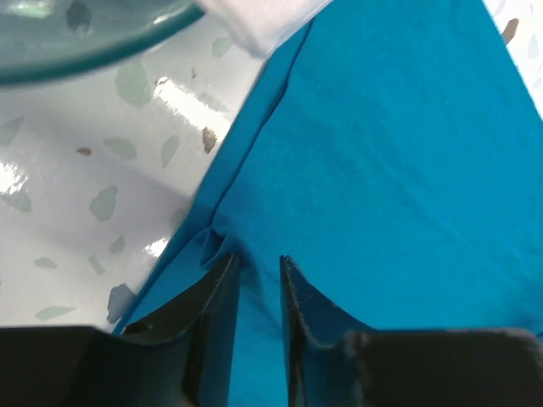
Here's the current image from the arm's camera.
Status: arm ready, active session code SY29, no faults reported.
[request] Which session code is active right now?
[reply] SY29
[request] How far from the camera would you say the surface at (98, 225) is in centimeters? A rough figure will do.
[reply] About 15 centimetres.
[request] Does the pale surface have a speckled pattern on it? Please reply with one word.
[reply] Yes
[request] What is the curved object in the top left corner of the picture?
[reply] It looks like the rim of a clear, greenish glass or plastic dish.
[request] Distance of the surface at (314, 186) from the lens in centimeters? A rough figure will do.
[reply] About 19 centimetres.
[request] what depth is the point at (264, 17) at
[centimeters] A rough figure will do.
[reply] About 7 centimetres.
[request] Check whether the surface at (208, 391) lies at a greater depth than the surface at (372, 159).
[reply] No.
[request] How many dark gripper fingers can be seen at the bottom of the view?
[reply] Two fingers
